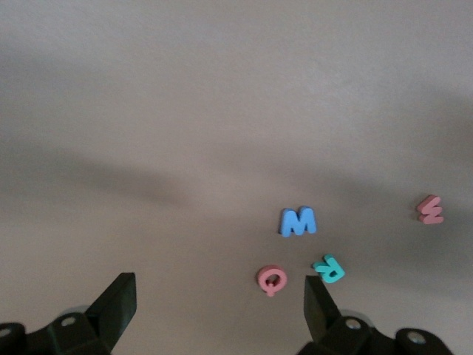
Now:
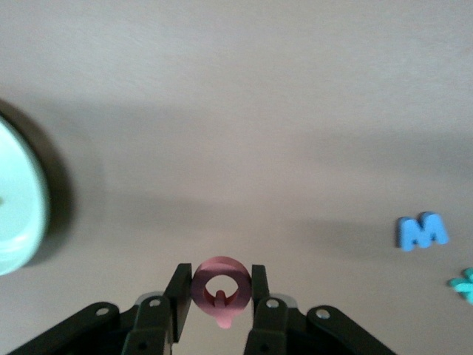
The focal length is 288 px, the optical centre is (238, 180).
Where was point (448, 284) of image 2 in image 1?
[312, 266]
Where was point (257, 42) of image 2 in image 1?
[184, 26]
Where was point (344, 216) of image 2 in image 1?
[239, 202]
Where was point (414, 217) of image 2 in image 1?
[294, 209]
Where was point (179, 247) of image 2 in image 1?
[72, 215]
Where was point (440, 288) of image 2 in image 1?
[306, 268]
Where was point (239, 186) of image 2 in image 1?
[146, 160]
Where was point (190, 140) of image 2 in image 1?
[101, 106]
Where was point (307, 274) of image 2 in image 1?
[200, 251]
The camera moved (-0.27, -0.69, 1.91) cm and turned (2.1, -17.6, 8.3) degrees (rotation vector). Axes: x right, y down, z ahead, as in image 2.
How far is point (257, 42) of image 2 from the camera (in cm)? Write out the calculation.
Same point in image 1: (184, 26)
Lens distortion: small
With the camera's turn undone = (184, 26) rotated by (-2.1, 17.6, -8.3) degrees = (253, 45)
Disparity in x = 253 - 257 = -4 px, too small to triangulate
Depth by eye ≈ 23.5 cm
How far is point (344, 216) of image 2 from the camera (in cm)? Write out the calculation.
Same point in image 1: (239, 202)
Lens distortion: small
With the camera's turn undone = (239, 202) rotated by (-2.1, 17.6, -8.3) degrees = (335, 207)
Disparity in x = 335 - 344 = -9 px, too small to triangulate
Depth by eye ≈ 26.8 cm
